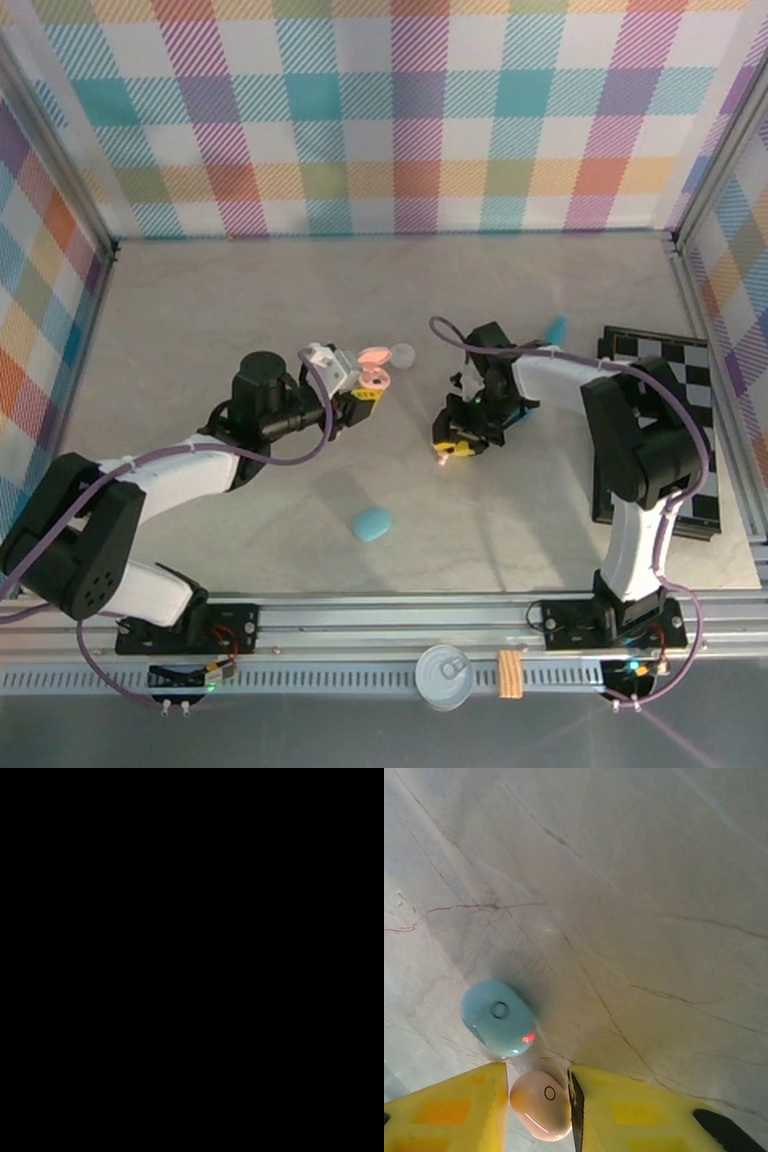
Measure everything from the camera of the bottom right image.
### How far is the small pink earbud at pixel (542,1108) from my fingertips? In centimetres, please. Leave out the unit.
0.8

